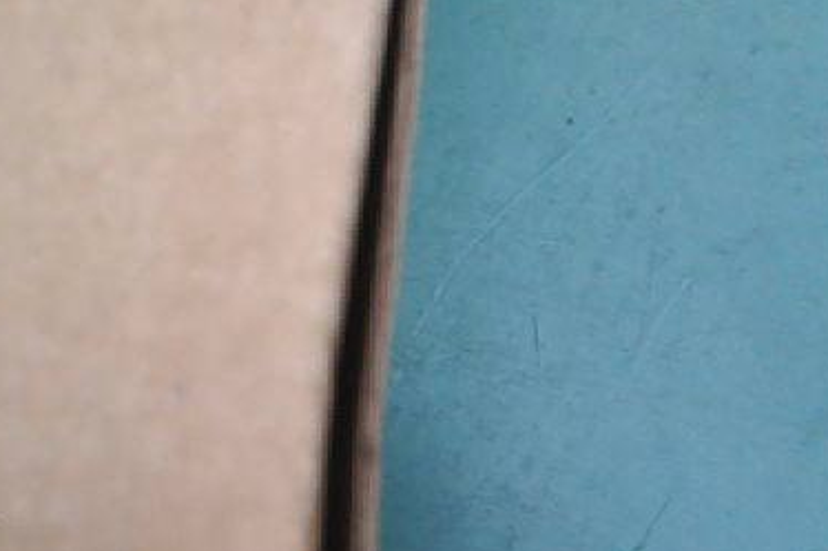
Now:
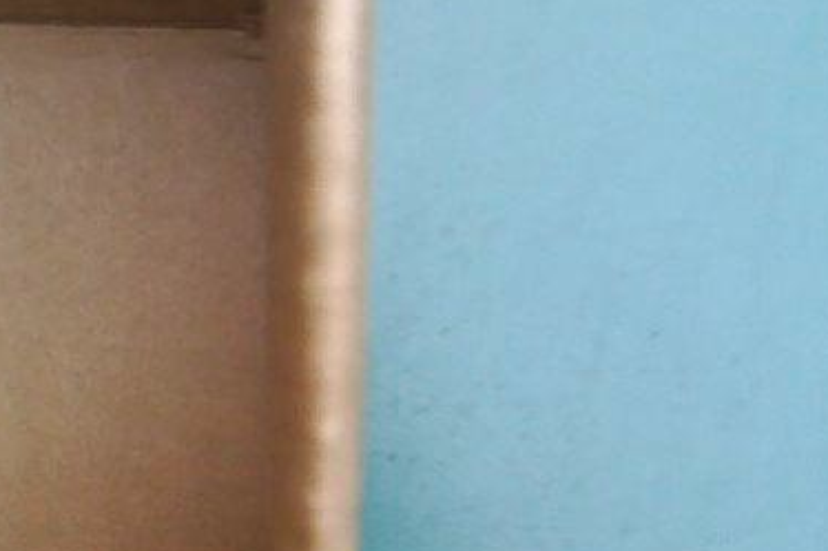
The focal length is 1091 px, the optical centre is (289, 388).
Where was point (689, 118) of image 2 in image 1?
out of view
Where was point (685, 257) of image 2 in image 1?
out of view
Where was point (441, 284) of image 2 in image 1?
out of view
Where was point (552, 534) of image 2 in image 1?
out of view
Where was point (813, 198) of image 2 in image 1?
out of view
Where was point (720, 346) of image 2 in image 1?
out of view
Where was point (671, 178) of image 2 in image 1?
out of view
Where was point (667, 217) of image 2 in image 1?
out of view
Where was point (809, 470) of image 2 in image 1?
out of view
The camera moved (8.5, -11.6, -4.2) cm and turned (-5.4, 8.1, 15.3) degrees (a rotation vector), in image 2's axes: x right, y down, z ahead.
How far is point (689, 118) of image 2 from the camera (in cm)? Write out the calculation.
Match in image 1: out of view, so can't triangulate
Depth ≈ 30.5 cm
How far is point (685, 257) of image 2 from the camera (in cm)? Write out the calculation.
Match in image 1: out of view, so can't triangulate
Depth ≈ 30.3 cm
